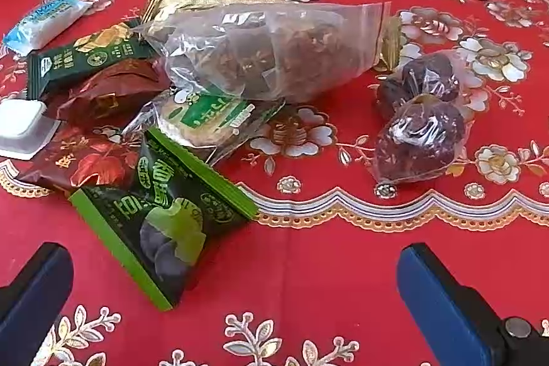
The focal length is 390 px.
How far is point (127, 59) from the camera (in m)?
0.240
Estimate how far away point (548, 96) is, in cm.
20.9
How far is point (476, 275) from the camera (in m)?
0.144
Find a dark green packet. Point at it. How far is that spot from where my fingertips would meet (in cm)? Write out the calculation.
Where the fingertips would meet: pixel (237, 238), depth: about 12.9 cm
Dark green packet: pixel (156, 227), depth: about 14.6 cm
Forward = object depth - fingertip depth = 14.6 - 12.9 = 1.7 cm
Right of the fingertips: about -3.1 cm
Down from the fingertips: about 0.1 cm
Distance = sqrt(forward^2 + right^2 + down^2) = sqrt(1.7^2 + (-3.1)^2 + 0.1^2) = 3.5 cm
